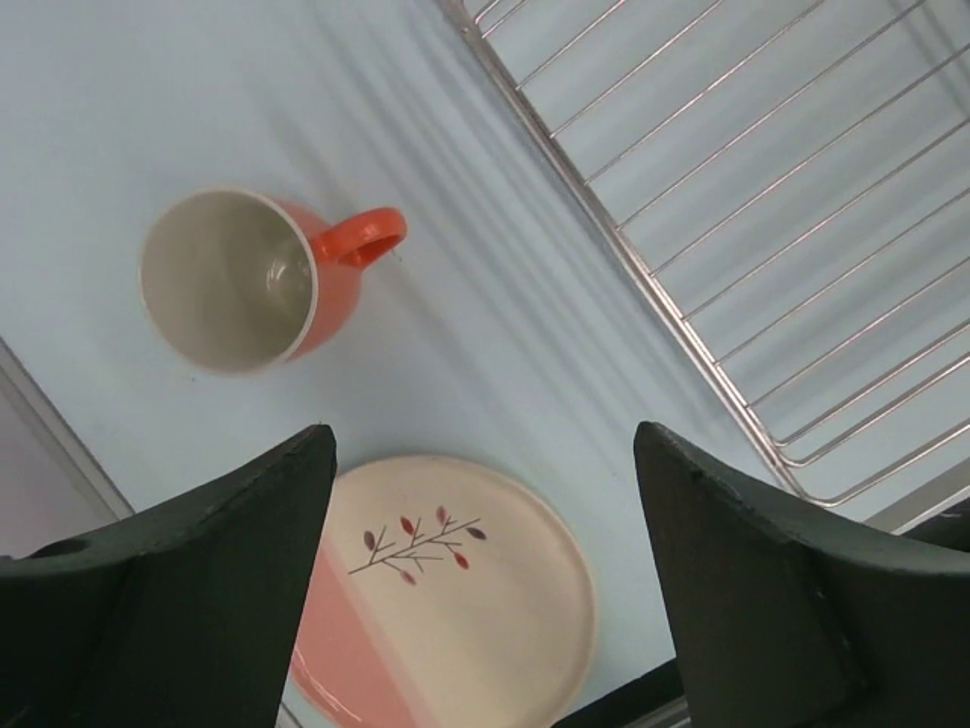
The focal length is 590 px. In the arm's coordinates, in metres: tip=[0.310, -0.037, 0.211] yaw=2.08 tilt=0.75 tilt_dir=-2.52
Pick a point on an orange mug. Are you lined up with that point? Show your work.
Orange mug: at (250, 281)
Where the gripper would land if lowered vertically: (525, 345)
Gap right in the picture ~ -0.157 m
Gap up in the picture ~ 0.039 m
Picture right, in the arm's axes = (cos(yaw), sin(yaw)) = (cos(2.08), sin(2.08)) = (-0.487, 0.873)
Picture up, in the arm's axes = (-sin(yaw), cos(yaw)) = (-0.873, -0.487)
Move = gap right * picture right + gap up * picture up = -0.157 * (-0.487, 0.873) + 0.039 * (-0.873, -0.487) = (0.042, -0.156) m
Goal = tip + move = (0.310, -0.037) + (0.042, -0.156) = (0.352, -0.193) m
Distance to move = sqrt(0.042**2 + (-0.156)**2) = 0.162 m
Lined up (within 0.02 m)? 0.162 >= 0.02, so no
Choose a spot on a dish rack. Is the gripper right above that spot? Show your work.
Dish rack: at (763, 155)
Where the gripper would land if lowered vertically: (525, 345)
Gap right in the picture ~ 0.130 m
Gap up in the picture ~ 0.104 m
Picture right, in the arm's axes = (cos(yaw), sin(yaw)) = (cos(2.08), sin(2.08)) = (-0.487, 0.873)
Picture up, in the arm's axes = (-sin(yaw), cos(yaw)) = (-0.873, -0.487)
Move = gap right * picture right + gap up * picture up = 0.130 * (-0.487, 0.873) + 0.104 * (-0.873, -0.487) = (-0.154, 0.063) m
Goal = tip + move = (0.310, -0.037) + (-0.154, 0.063) = (0.156, 0.026) m
Distance to move = sqrt((-0.154)**2 + 0.063**2) = 0.166 m
Lined up (within 0.02 m)? 0.166 >= 0.02, so no
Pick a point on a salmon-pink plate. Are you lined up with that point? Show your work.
Salmon-pink plate: at (449, 613)
Where the gripper would land if lowered vertically: (525, 345)
Gap right in the picture ~ -0.048 m
Gap up in the picture ~ -0.172 m
Picture right, in the arm's axes = (cos(yaw), sin(yaw)) = (cos(2.08), sin(2.08)) = (-0.487, 0.873)
Picture up, in the arm's axes = (-sin(yaw), cos(yaw)) = (-0.873, -0.487)
Move = gap right * picture right + gap up * picture up = -0.048 * (-0.487, 0.873) + (-0.172) * (-0.873, -0.487) = (0.174, 0.042) m
Goal = tip + move = (0.310, -0.037) + (0.174, 0.042) = (0.484, 0.005) m
Distance to move = sqrt(0.174**2 + 0.042**2) = 0.179 m
Lined up (within 0.02 m)? 0.179 >= 0.02, so no
